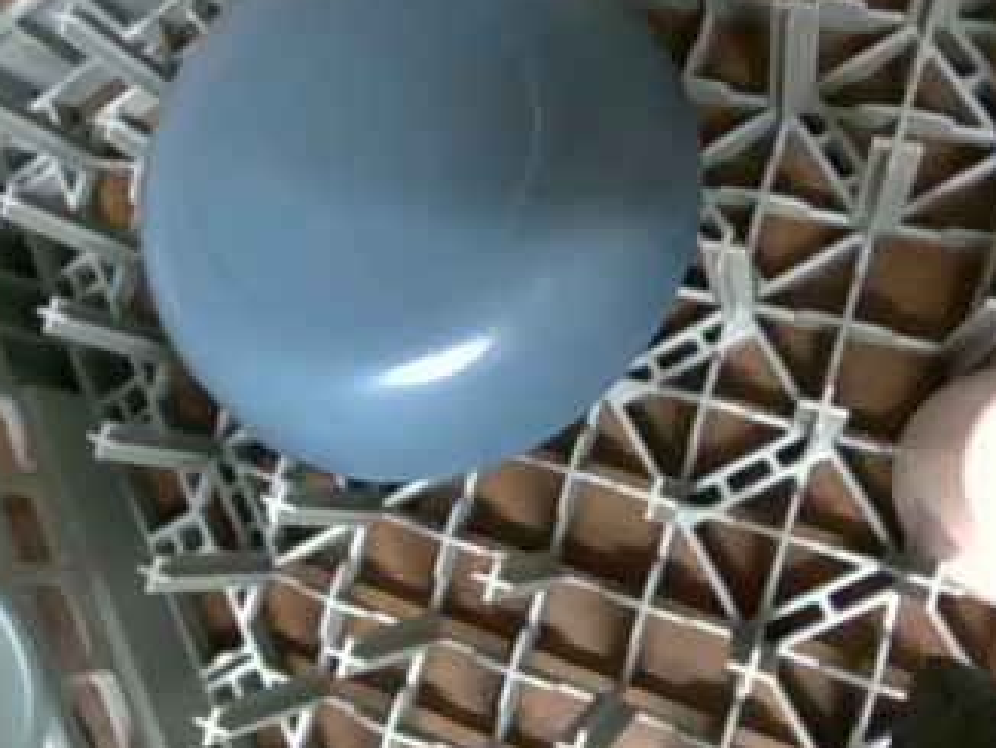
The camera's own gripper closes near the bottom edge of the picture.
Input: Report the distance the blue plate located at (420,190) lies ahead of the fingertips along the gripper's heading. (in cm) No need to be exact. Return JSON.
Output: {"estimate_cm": 22}
